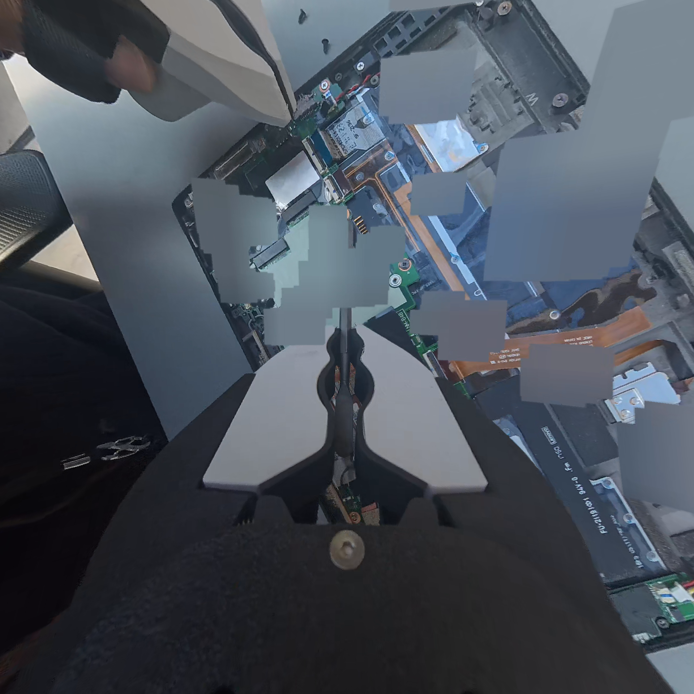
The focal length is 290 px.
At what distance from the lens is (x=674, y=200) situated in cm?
12.8

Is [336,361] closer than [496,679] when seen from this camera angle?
No

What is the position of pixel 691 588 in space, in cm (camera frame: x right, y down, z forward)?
(14.8, 10.4, 12.5)

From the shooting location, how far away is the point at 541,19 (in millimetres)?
135

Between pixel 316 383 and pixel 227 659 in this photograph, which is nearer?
pixel 227 659

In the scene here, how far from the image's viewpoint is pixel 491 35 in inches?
5.58

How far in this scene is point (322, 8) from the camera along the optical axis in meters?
0.17

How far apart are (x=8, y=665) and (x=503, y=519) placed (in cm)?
27.5

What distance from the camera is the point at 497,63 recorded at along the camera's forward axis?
14.2 cm

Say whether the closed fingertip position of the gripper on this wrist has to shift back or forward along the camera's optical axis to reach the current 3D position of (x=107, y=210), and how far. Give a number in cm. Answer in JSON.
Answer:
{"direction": "forward", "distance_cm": 7.5}

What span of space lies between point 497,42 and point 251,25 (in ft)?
0.38

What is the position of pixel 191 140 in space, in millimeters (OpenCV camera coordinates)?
(-105, -139, 196)

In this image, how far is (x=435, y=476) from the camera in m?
0.07

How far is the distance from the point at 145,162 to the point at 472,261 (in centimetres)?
23.3

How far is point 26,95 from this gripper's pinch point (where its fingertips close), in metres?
0.34

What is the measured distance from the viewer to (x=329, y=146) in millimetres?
159

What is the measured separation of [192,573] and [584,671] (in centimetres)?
5.7

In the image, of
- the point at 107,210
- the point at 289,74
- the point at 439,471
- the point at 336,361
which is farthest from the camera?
the point at 107,210

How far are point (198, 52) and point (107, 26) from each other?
0.089 feet

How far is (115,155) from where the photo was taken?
21.4cm

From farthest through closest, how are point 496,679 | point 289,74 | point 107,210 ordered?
point 107,210 > point 289,74 > point 496,679

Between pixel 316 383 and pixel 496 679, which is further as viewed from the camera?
pixel 316 383

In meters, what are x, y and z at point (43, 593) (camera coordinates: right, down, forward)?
(-0.174, 0.141, 0.167)

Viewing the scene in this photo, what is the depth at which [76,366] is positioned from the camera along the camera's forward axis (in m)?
0.21

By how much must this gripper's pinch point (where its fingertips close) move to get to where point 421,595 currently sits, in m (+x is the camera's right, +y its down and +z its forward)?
(0.012, 0.046, -0.100)

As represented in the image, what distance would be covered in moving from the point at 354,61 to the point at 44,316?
0.28 m

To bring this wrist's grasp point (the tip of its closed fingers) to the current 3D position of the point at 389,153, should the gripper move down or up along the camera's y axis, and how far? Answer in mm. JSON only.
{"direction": "up", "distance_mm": 95}
